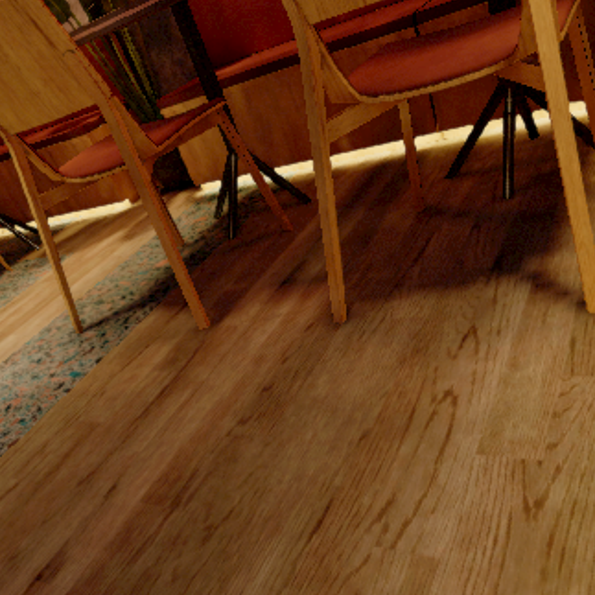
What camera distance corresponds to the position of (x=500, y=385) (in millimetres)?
1035

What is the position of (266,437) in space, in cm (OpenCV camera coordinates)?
(-6, 28, 113)

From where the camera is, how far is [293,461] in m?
1.04

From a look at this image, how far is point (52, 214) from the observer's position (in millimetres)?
3536

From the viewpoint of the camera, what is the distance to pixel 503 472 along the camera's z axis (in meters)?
0.86

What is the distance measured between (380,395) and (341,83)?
64 centimetres

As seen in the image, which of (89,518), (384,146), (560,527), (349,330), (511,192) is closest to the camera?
(560,527)

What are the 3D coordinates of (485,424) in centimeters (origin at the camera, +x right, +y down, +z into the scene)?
(31, 22, 96)

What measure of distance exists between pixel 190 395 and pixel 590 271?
875 millimetres

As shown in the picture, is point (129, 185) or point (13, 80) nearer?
point (13, 80)

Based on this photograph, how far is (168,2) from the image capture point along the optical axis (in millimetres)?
1736

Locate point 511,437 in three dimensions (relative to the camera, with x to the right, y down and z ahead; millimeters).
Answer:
(340, 227, 920)

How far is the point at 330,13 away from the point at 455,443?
804 millimetres

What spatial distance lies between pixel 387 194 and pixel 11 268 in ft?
6.61

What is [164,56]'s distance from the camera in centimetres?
326

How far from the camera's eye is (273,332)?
1.49 metres

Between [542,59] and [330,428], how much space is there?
0.71 m

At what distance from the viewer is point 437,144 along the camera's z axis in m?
2.32

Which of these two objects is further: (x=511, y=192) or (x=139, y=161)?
(x=511, y=192)

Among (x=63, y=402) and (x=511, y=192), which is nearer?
(x=63, y=402)

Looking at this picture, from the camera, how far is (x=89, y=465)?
125cm

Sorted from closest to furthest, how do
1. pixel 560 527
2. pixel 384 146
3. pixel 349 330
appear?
pixel 560 527 → pixel 349 330 → pixel 384 146

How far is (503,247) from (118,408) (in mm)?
1018
